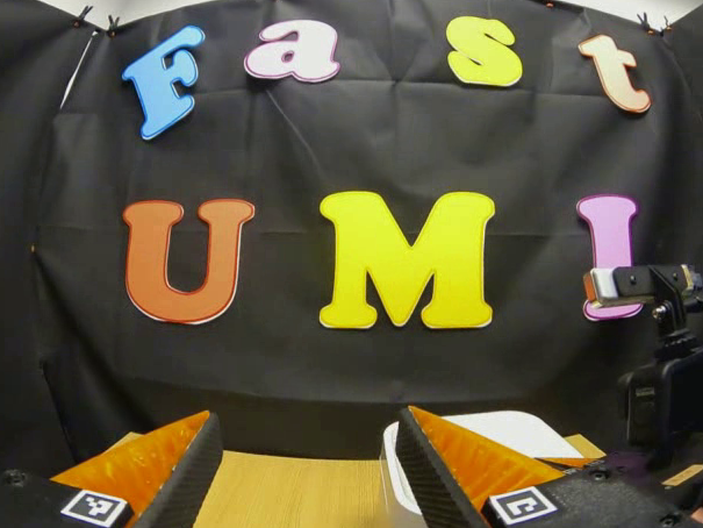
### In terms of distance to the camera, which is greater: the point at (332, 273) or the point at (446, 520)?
the point at (332, 273)

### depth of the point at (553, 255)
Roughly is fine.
24 in

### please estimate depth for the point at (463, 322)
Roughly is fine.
24 in

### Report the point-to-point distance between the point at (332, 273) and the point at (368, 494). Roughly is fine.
18 in

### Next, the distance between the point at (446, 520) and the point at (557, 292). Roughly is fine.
25 in

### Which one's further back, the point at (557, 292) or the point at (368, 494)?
the point at (557, 292)

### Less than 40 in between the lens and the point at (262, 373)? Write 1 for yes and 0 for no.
1

